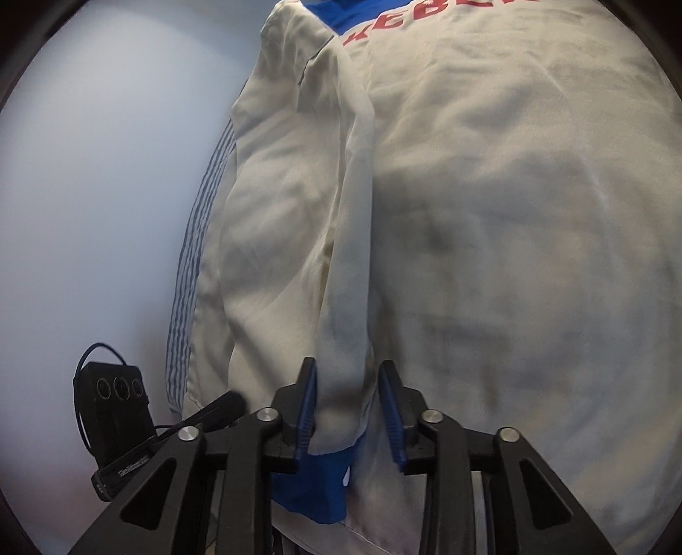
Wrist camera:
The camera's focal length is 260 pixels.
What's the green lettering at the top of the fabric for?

The lettering is red, not green.

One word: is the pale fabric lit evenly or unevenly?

Unevenly

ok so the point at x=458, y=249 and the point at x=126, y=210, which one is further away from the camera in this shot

The point at x=126, y=210.

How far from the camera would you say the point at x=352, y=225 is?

Approx. 11.0 centimeters.

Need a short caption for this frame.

Gripper reaching for a hanging cream garment

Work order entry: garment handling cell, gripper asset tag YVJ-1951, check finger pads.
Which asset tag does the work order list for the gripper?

The gripper's asset tag is YVJ-1951.

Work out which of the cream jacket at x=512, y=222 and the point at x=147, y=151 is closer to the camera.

The cream jacket at x=512, y=222.

